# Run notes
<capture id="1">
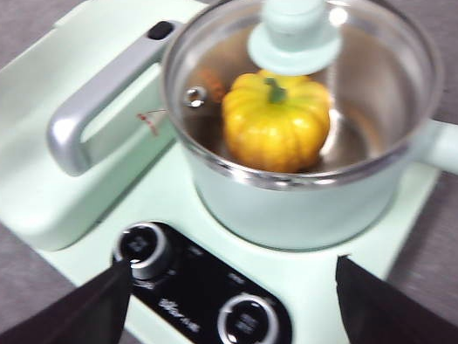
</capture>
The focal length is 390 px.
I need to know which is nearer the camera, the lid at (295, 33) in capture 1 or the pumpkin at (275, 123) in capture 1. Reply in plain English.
Between the lid at (295, 33) in capture 1 and the pumpkin at (275, 123) in capture 1, the one more in the foreground is the lid.
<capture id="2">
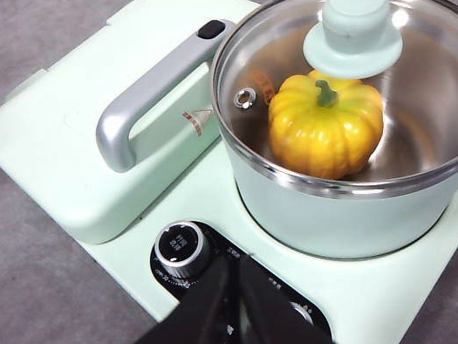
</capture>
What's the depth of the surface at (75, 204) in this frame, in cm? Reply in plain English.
From the lens, the surface at (75, 204) is about 27.3 centimeters away.
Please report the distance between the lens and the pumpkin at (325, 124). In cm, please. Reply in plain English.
The camera depth at the pumpkin at (325, 124) is 25.5 centimeters.
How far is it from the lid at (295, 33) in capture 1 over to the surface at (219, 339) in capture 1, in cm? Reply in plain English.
Straight-line distance, the lid at (295, 33) in capture 1 to the surface at (219, 339) in capture 1: 17.8 centimeters.
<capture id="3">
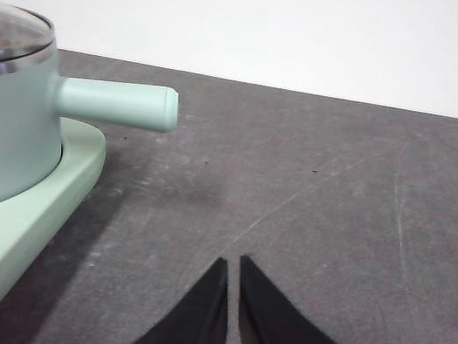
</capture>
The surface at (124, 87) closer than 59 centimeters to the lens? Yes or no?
Yes.
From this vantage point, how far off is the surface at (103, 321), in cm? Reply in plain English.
Relative to the camera, the surface at (103, 321) sits at a depth of 25.1 centimeters.
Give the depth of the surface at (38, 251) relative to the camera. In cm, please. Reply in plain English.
The range from the camera to the surface at (38, 251) is 25.5 centimeters.
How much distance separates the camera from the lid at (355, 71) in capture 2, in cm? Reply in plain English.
The estimated depth of the lid at (355, 71) in capture 2 from the camera is 20.0 centimeters.
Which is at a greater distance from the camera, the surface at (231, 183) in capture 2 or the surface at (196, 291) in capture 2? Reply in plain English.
Between the surface at (231, 183) in capture 2 and the surface at (196, 291) in capture 2, the object deeper in the scene is the surface at (231, 183) in capture 2.
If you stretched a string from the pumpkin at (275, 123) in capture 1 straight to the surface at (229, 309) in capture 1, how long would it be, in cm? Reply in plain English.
The vector from the pumpkin at (275, 123) in capture 1 to the surface at (229, 309) in capture 1 has a length of 12.1 centimeters.
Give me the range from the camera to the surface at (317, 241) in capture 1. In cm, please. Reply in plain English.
The depth of the surface at (317, 241) in capture 1 is 25.1 centimeters.
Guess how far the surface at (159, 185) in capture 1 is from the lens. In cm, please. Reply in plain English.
Measured from the camera, the surface at (159, 185) in capture 1 is 30.3 centimeters away.
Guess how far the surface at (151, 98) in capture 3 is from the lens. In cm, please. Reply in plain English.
The surface at (151, 98) in capture 3 appears at a camera distance of 26.4 centimeters.
